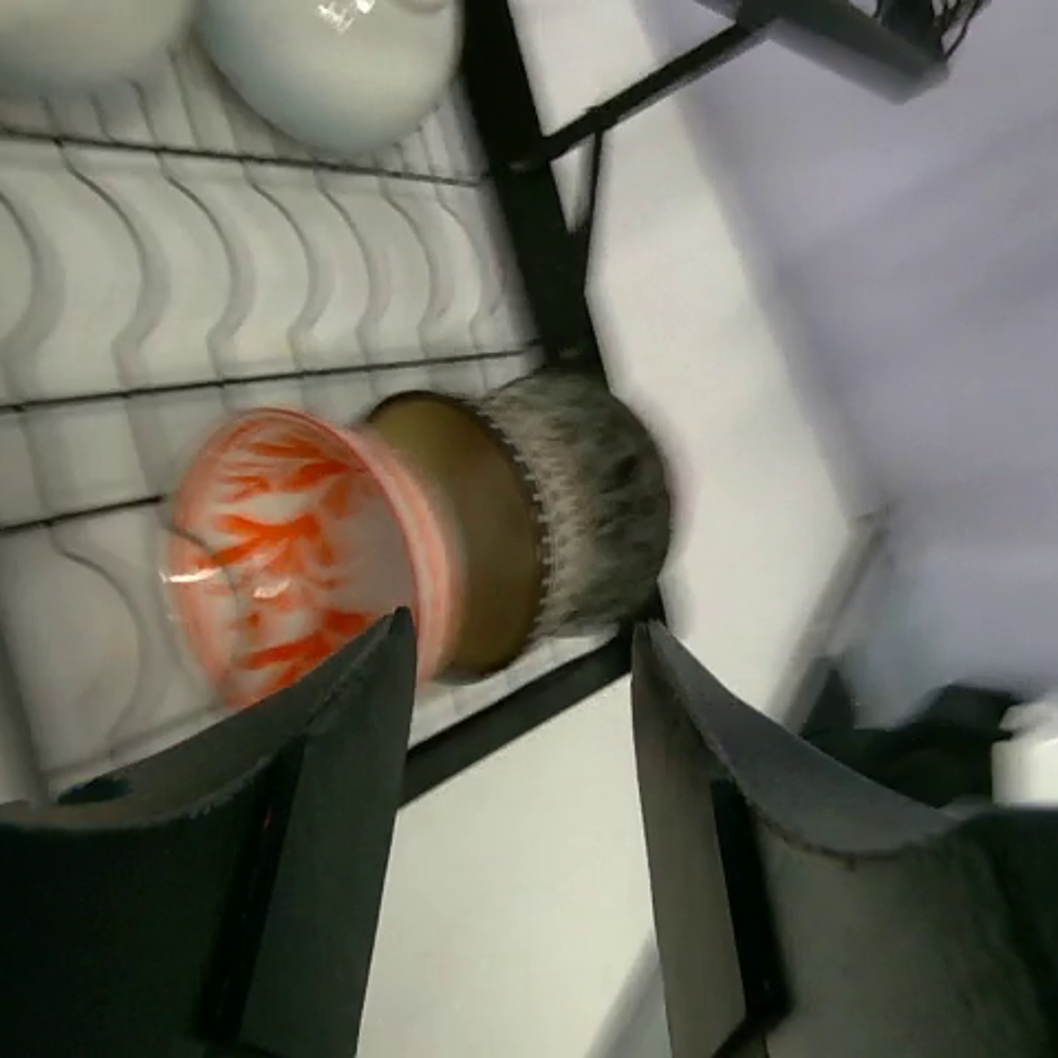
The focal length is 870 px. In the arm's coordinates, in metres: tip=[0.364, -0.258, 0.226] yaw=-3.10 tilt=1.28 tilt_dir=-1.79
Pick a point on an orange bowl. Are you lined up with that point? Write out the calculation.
Orange bowl: pixel (307, 534)
Going straight down, the gripper lands at: (162, 709)
Error right in the image ≈ 0.025 m
Error up in the image ≈ 0.056 m
Image right, in the arm's axes = (cos(yaw), sin(yaw)) = (cos(-3.10), sin(-3.10)) = (-0.999, -0.042)
Image up, in the arm's axes = (-sin(yaw), cos(yaw)) = (0.042, -0.999)
Move = error right · image right + error up · image up = 0.025 · (-0.999, -0.042) + 0.056 · (0.042, -0.999) = (-0.023, -0.057) m
Goal = tip + move = (0.364, -0.258) + (-0.023, -0.057) = (0.341, -0.315) m
Distance to move = √((-0.023)² + (-0.057)²) = 0.061 m
Lined up (within 0.02 m)? 0.061 ≥ 0.02, so no
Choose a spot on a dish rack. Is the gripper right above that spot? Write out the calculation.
Dish rack: pixel (111, 270)
Going straight down, the gripper lands at: (162, 709)
Error right in the image ≈ -0.042 m
Error up in the image ≈ 0.145 m
Image right, in the arm's axes = (cos(yaw), sin(yaw)) = (cos(-3.10), sin(-3.10)) = (-0.999, -0.042)
Image up, in the arm's axes = (-sin(yaw), cos(yaw)) = (0.042, -0.999)
Move = error right · image right + error up · image up = -0.042 · (-0.999, -0.042) + 0.145 · (0.042, -0.999) = (0.048, -0.143) m
Goal = tip + move = (0.364, -0.258) + (0.048, -0.143) = (0.412, -0.401) m
Distance to move = √(0.048² + (-0.143)²) = 0.151 m
Lined up (within 0.02 m)? 0.151 ≥ 0.02, so no
